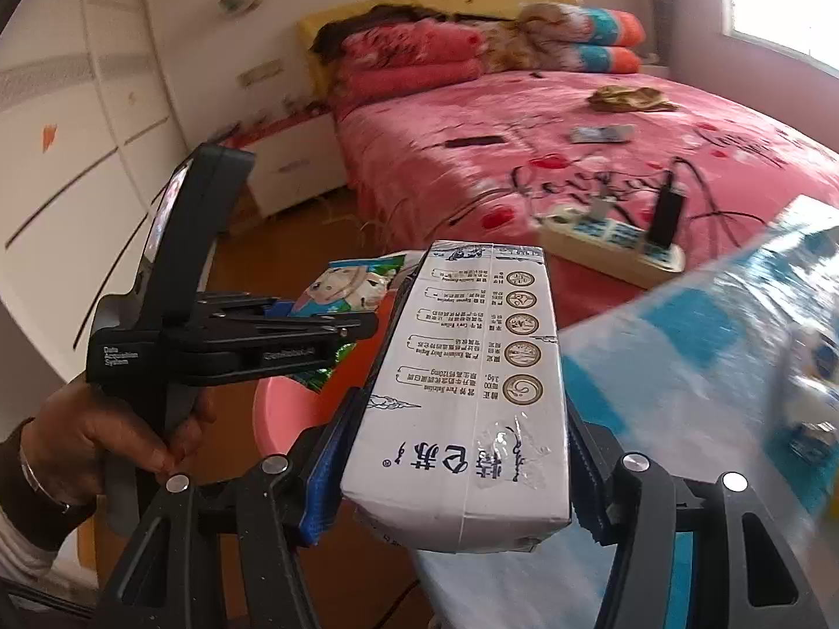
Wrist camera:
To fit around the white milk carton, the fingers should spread 52 mm.
